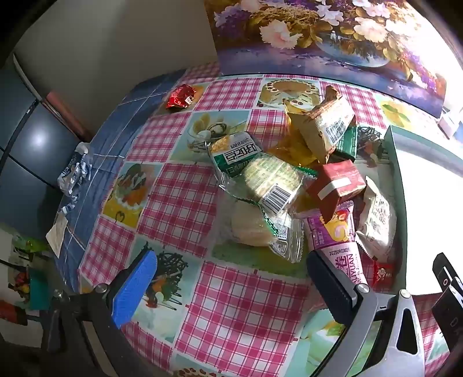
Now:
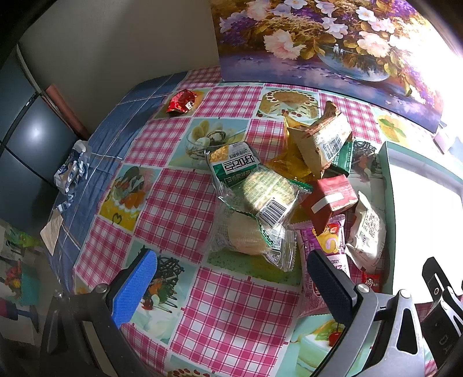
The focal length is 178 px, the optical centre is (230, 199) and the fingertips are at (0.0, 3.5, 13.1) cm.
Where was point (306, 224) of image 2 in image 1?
[313, 212]
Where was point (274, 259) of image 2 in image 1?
[280, 249]
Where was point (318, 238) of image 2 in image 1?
[327, 226]
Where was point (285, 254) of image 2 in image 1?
[292, 245]
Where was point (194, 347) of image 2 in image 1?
[200, 345]
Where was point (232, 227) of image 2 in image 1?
[235, 218]
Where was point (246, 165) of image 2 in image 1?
[248, 154]
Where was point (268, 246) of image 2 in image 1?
[274, 235]
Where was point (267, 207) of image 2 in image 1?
[270, 193]
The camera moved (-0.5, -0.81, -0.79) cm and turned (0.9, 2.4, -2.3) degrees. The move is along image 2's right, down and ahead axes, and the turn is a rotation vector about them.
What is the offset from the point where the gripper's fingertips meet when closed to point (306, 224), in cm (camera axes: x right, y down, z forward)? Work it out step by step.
Match in image 1: (313, 212)
Lens distortion: small
With the camera's turn undone = (313, 212) rotated by (-0.9, -2.4, 2.3) degrees = (304, 218)
Disparity in y = 218 − 224 = -6 px, too small to triangulate
Depth ≈ 17.5 cm
Right of the camera ≈ 8.0 cm
Down from the camera ≈ 2.6 cm
From the fingertips = (right, down, depth) − fingertips = (8.0, 2.6, 17.5) − (0.0, 3.5, 13.1) = (8.0, -0.9, 4.4) cm
Would closing now pinch that exact spot? no
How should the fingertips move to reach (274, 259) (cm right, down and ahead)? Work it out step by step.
Match in image 1: (280, 249)
Lens distortion: small
With the camera's turn undone = (280, 249) rotated by (-0.9, -2.4, 2.3) degrees = (270, 253)
Disparity in y = 253 − 259 = -6 px, too small to triangulate
Depth ≈ 16.9 cm
Right of the camera ≈ 4.4 cm
Down from the camera ≈ 6.1 cm
From the fingertips = (right, down, depth) − fingertips = (4.4, 6.1, 16.9) − (0.0, 3.5, 13.1) = (4.4, 2.6, 3.8) cm
Would closing now pinch that exact spot? no
